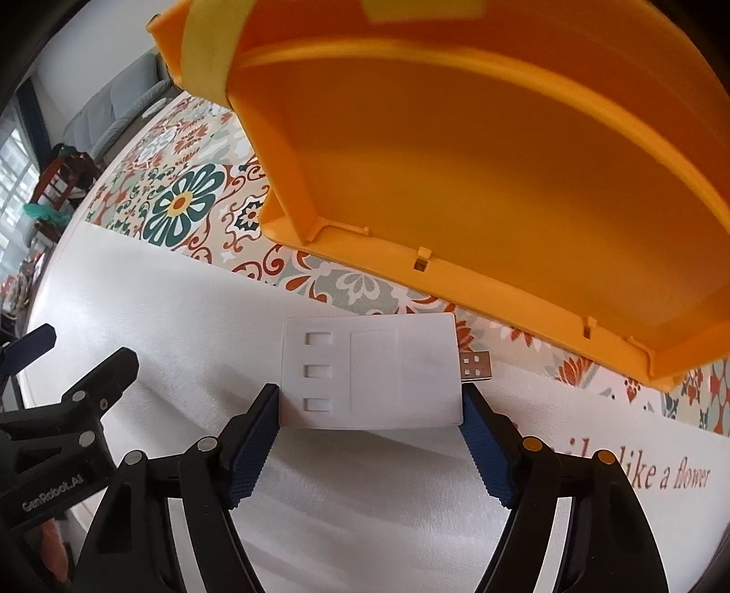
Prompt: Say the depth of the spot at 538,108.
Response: 42mm from the camera.

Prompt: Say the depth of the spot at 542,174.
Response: 61mm from the camera.

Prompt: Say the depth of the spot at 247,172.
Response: 197mm from the camera.

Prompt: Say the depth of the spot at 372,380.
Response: 110mm from the camera.

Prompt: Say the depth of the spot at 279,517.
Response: 111mm from the camera.

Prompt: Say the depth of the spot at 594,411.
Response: 113mm from the camera.

